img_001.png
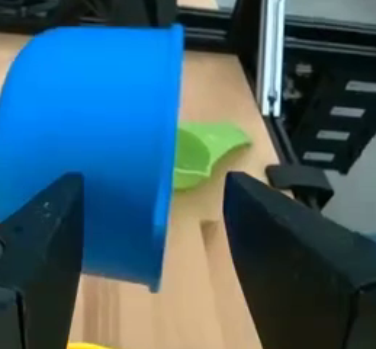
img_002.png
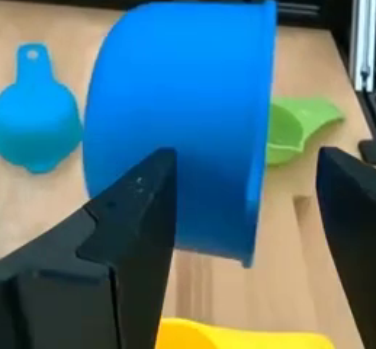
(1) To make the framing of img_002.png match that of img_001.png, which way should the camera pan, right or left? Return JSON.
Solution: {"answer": "right"}
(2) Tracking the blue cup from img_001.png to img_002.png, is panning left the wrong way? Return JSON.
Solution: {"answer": "yes"}
